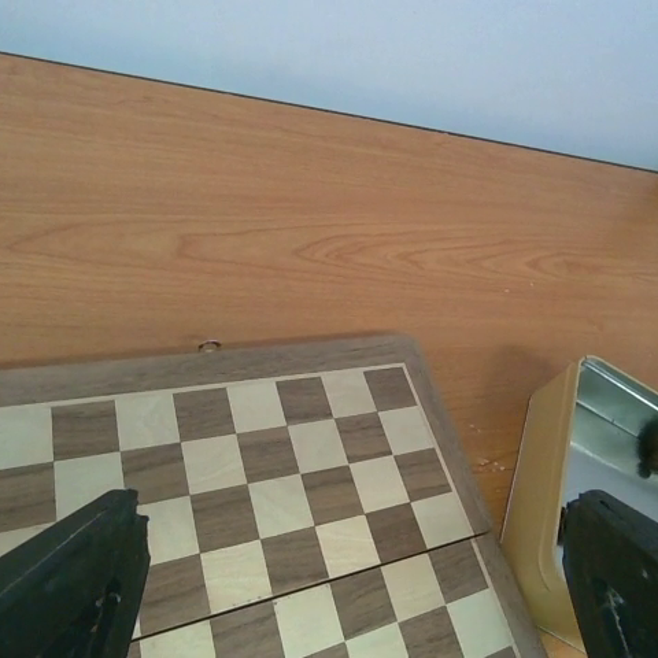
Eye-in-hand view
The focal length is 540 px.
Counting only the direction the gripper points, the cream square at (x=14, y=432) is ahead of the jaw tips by 14 centimetres.
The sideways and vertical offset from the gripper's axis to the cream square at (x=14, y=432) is 17 centimetres left and 8 centimetres down.
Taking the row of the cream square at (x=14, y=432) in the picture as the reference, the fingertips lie below it.
